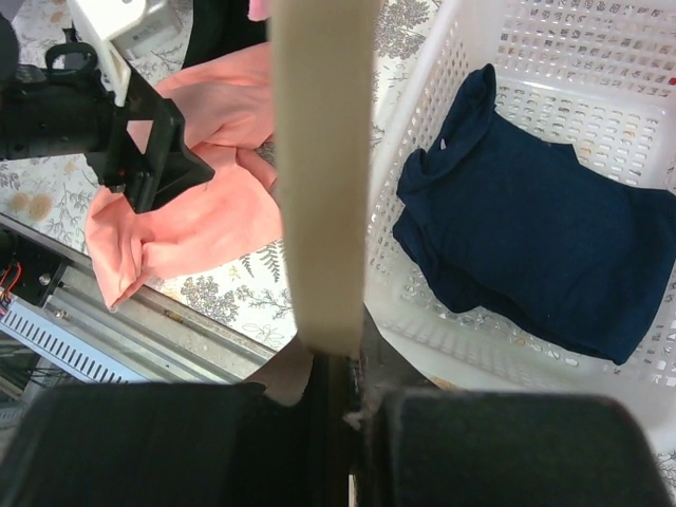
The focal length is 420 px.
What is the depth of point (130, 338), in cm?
48.3
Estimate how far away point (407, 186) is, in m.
0.358
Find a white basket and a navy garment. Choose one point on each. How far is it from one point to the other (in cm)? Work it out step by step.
White basket: at (412, 127), depth ≈ 36.0 cm
Navy garment: at (528, 232), depth ≈ 37.7 cm
Offset across the image ≈ 14.3 cm
Depth offset = 37.7 - 36.0 = 1.7 cm
Distance = sqrt(offset across the image^2 + depth offset^2) = sqrt(14.3^2 + 1.7^2) = 14.4 cm
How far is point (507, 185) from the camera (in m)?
0.393
